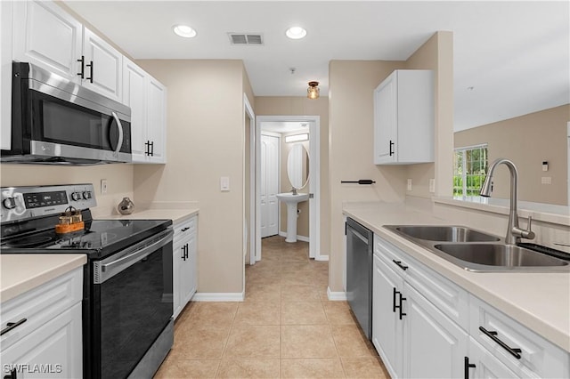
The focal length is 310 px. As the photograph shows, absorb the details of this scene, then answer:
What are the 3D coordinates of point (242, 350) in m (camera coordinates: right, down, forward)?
(-0.30, 1.15, 2.19)

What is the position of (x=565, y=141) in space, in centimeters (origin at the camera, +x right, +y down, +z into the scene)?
(512, -89, 558)

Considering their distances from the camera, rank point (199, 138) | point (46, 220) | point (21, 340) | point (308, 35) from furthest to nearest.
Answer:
point (199, 138) → point (308, 35) → point (46, 220) → point (21, 340)

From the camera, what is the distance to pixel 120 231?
1736mm

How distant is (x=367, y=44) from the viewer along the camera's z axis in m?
2.73

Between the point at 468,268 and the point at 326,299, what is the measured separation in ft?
7.16

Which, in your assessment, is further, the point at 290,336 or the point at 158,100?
the point at 158,100

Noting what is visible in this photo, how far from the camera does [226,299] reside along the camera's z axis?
305cm

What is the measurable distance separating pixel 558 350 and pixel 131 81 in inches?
109

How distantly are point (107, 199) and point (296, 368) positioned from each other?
1995 mm

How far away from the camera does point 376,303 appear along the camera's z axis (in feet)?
6.64

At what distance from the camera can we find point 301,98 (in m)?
4.43

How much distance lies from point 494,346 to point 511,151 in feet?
24.4

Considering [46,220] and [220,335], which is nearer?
[46,220]

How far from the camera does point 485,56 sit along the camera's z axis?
315cm

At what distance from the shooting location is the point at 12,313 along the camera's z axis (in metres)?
0.95

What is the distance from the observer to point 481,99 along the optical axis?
502 centimetres

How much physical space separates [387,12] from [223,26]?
1.25 m

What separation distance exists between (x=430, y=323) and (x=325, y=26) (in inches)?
86.1

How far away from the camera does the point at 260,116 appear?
4.38 m

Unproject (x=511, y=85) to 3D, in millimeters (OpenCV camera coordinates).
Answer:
(3221, -1475, 4340)

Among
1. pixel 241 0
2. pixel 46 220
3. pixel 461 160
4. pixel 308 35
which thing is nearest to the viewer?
pixel 46 220

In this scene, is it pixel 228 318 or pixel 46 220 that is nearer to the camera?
pixel 46 220
